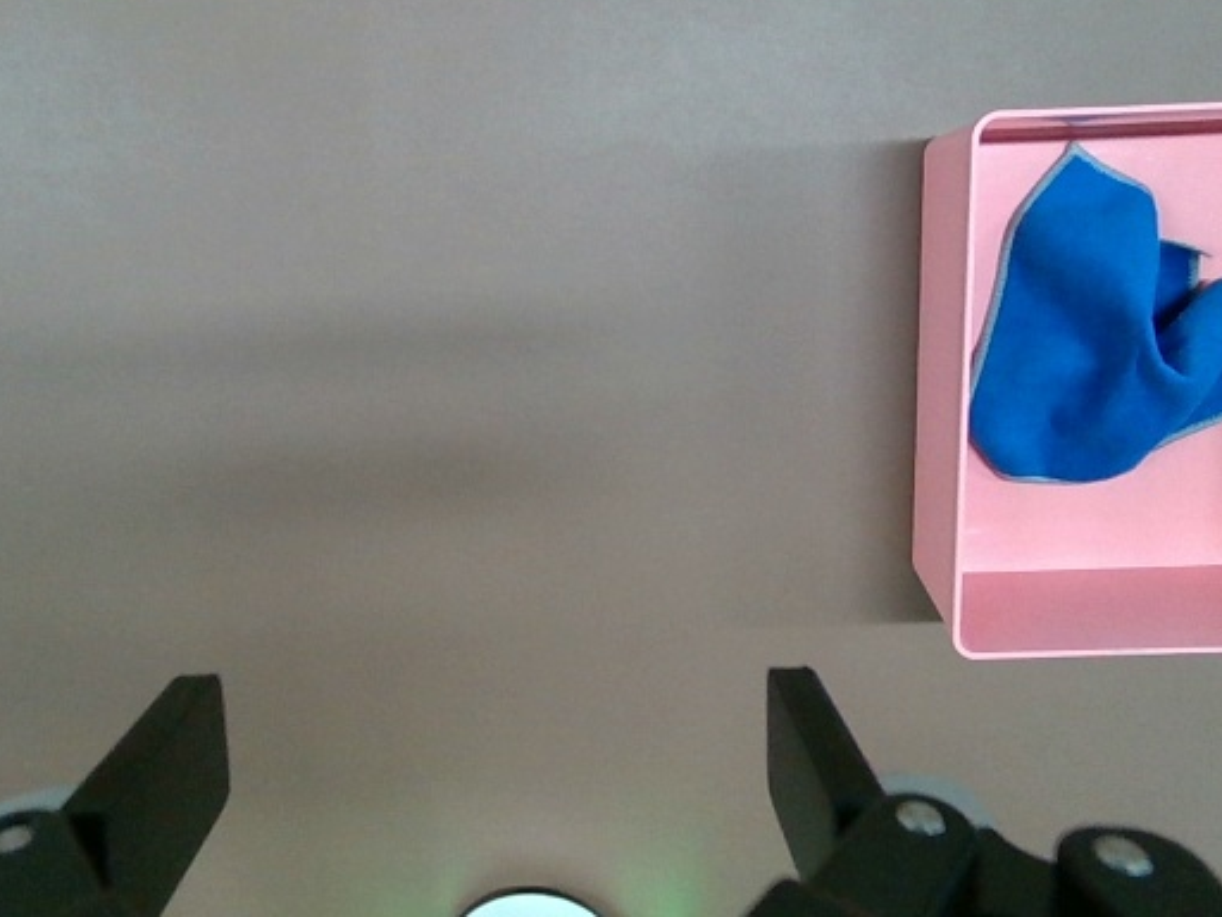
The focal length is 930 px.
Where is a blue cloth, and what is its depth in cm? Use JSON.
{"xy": [1108, 358], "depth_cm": 56.9}
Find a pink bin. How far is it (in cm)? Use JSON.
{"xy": [1187, 553], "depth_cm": 63.7}
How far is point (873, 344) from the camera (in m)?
0.621
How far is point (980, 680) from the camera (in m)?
0.662
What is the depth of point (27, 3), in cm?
59.4
